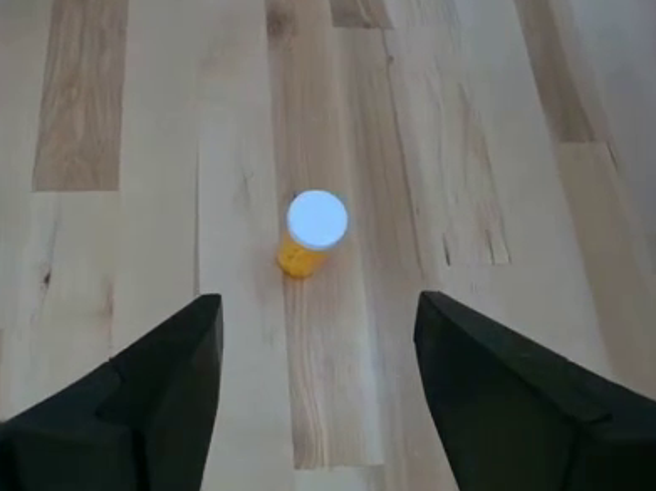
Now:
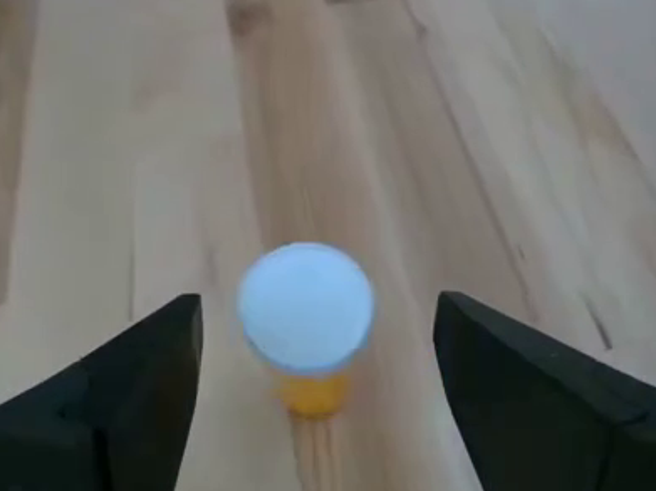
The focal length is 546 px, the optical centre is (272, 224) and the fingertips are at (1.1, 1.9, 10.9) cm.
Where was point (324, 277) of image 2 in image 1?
[330, 208]
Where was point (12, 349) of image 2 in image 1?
[125, 218]
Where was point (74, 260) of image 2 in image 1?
[162, 169]
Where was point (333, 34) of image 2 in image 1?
[333, 50]
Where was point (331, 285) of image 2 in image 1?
[332, 213]
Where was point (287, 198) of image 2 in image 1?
[294, 155]
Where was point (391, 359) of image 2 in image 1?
[343, 253]
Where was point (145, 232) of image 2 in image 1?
[206, 157]
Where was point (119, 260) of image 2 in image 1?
[190, 173]
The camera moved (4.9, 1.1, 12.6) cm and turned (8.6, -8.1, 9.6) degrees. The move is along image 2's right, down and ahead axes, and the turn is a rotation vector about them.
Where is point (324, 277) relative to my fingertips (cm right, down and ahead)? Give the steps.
Match in image 1: (330, 208)
Lens distortion: small
With the camera's turn undone = (330, 208) rotated by (-8.6, 8.1, -9.6) degrees = (413, 274)
Shift in x = 413 − 324 = 89 px
Pixels from centre = 413 − 272 = 141 px
Depth = (focal length × move right − pixels from centre × move ahead) / shift = (546 × 4.9 − 141 × 12.6) / 89 = (2675.4 − 1776.6) / 89 = 898.8 / 89 = 10.1 cm
Right of the camera = (x − centre x) × depth / focal length = (324 − 272) × 10.1 / 546 = 1.0 cm
Down from the camera = (y − centre y) × depth / focal length = (277 − 224) × 10.1 / 546 = 1.0 cm
Offset = (right, down, depth) − fingertips = (1.0, 1.0, 10.1) − (1.1, 1.9, 10.9) = (-0.1, -0.9, -0.8) cm
Would closing now pinch that exact spot? maybe
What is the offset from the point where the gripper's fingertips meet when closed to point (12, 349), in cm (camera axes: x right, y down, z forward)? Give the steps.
Match in image 1: (125, 218)
Lens distortion: small
With the camera's turn undone = (125, 218) rotated by (-8.6, 8.1, -9.6) degrees = (212, 317)
Shift in x = 212 − 12 = 200 px
Pixels from centre = 212 − 272 = -60 px
Depth = (focal length × move right − pixels from centre × move ahead) / shift = (546 × 4.9 − (-60) × 12.6) / 200 = (2675.4 − (-756)) / 200 = 3431.4 / 200 = 17.2 cm
Right of the camera = (x − centre x) × depth / focal length = (12 − 272) × 17.2 / 546 = -8.2 cm
Down from the camera = (y − centre y) × depth / focal length = (349 − 224) × 17.2 / 546 = 3.9 cm
Offset = (right, down, depth) − fingertips = (-8.2, 3.9, 17.2) − (1.1, 1.9, 10.9) = (-9.3, 2.0, 6.3) cm
Would closing now pinch that exact spot? no
